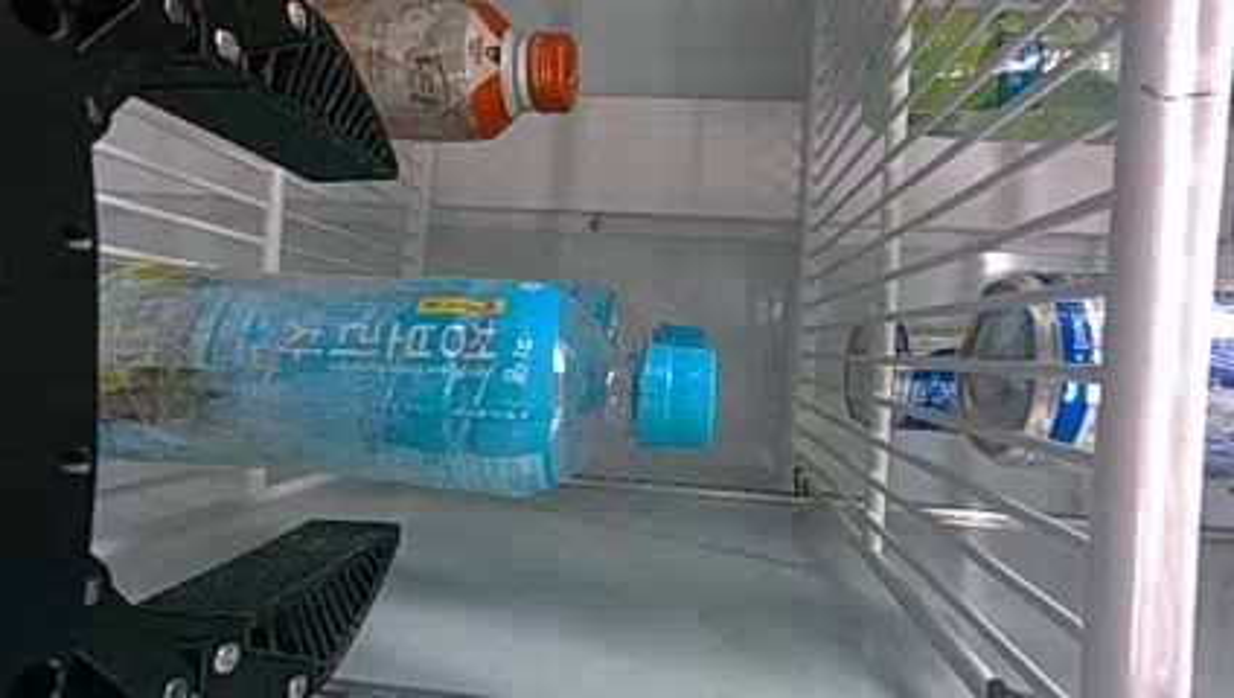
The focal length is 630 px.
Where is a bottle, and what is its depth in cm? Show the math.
Position in the image: (423, 382)
Endpoints: (402, 479), (410, 282)
Apparent span = sqrt((410 - 402)^2 + (479 - 282)^2) = 197 px
True span: about 5.7 cm
Distance from the camera = focal length * true span / apparent span = 630 * 5.7 / 197 = 18.2 cm
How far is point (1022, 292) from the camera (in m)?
0.148
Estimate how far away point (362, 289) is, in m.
0.185
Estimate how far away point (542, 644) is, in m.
0.197
